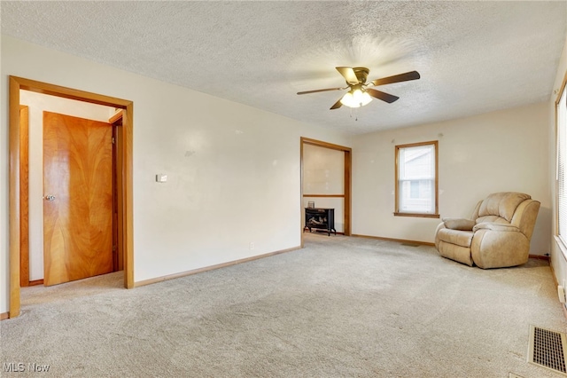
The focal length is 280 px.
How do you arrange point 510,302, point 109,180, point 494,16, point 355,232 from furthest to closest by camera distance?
point 355,232 → point 109,180 → point 510,302 → point 494,16

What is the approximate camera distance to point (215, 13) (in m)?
2.26

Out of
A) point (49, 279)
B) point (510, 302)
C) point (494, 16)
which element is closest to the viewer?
point (494, 16)

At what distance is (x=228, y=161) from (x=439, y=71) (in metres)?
3.06

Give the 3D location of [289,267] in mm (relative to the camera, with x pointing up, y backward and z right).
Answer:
(-1169, -4191, 86)

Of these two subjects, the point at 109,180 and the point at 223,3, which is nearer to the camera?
the point at 223,3

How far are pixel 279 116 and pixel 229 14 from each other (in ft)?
9.76

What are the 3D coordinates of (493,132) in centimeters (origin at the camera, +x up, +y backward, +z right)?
(102, -511, 383)

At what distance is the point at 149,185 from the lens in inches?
138

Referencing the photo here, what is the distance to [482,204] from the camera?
4.95 meters

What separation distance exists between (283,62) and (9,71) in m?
2.59

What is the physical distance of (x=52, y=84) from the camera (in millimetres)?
2818

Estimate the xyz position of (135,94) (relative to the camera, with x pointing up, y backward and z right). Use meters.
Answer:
(1.15, -3.43, -1.80)

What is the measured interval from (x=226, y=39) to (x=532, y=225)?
4.87 m

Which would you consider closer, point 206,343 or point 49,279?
point 206,343

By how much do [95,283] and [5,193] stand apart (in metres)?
1.52

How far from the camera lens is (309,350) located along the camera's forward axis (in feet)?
6.45

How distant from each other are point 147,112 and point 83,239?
76.2 inches

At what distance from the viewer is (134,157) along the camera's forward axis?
3.38 metres

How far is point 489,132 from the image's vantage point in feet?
16.9

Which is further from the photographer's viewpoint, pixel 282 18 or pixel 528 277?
pixel 528 277

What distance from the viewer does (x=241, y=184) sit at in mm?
4574

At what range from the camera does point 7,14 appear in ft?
7.43
